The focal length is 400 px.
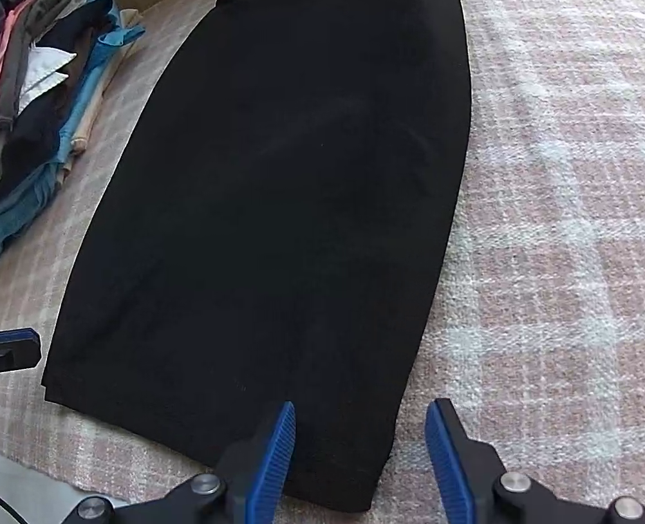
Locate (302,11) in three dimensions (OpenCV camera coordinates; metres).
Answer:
(-0.016, -0.162, 0.218)

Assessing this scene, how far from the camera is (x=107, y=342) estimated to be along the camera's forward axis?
0.579 feet

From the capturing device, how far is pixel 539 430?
0.095m

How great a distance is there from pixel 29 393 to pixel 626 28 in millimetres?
436

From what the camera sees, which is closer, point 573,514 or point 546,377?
point 573,514

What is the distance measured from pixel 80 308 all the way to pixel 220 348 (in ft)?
0.367

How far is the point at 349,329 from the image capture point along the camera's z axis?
12.6 cm

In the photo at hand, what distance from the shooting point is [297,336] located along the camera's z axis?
5.22 inches

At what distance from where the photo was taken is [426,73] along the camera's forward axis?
15.5cm

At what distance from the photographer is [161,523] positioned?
60 millimetres

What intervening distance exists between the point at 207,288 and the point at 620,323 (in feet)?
0.501

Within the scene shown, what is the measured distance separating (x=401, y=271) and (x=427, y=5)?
0.150 metres

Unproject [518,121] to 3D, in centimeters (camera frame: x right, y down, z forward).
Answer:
(7.8, -5.9, 14.1)

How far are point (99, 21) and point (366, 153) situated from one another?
1.303 feet

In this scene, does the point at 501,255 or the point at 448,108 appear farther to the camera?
the point at 448,108

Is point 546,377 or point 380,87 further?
point 380,87

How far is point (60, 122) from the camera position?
27.5 cm

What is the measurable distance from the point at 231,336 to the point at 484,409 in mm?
93

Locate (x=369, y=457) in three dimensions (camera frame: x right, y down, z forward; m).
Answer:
(0.014, 0.059, 0.109)

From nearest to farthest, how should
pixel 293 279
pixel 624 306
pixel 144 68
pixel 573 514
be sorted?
pixel 573 514 < pixel 624 306 < pixel 293 279 < pixel 144 68

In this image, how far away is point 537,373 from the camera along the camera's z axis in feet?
0.336

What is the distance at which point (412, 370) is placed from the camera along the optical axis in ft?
0.389

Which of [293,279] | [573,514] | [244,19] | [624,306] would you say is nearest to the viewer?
[573,514]
